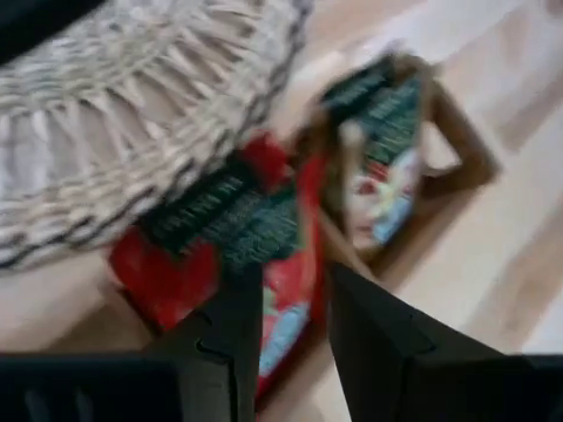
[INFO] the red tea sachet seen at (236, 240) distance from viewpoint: 118 mm
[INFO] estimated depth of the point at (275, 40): 216 mm
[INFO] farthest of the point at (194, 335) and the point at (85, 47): the point at (85, 47)
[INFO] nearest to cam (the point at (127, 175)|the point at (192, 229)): the point at (192, 229)
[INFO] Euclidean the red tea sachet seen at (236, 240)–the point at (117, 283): 39 mm
